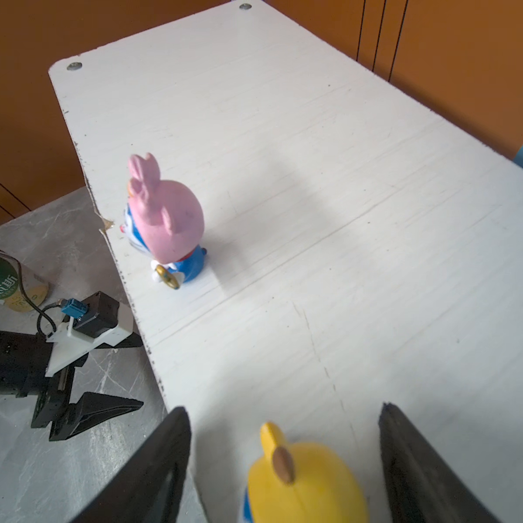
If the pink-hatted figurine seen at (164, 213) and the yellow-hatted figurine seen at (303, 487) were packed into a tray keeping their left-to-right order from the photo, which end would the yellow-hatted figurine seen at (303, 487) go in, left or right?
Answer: Right.
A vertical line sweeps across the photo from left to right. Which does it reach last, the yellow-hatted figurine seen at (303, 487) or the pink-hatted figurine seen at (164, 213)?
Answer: The yellow-hatted figurine.
